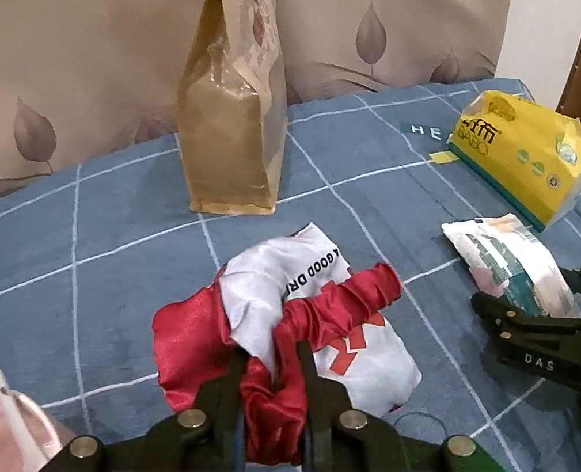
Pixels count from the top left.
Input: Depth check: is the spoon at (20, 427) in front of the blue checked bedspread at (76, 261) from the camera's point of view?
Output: yes
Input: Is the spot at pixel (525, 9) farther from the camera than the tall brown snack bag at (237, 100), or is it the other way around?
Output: I'd go with the spot at pixel (525, 9).
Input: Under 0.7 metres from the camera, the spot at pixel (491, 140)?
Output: yes
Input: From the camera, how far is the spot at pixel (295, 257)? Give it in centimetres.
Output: I'd say 14.2 centimetres.
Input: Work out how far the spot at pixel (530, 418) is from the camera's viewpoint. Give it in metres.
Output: 0.183 metres.
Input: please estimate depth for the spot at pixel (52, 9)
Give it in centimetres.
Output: I'd estimate 24.0 centimetres.
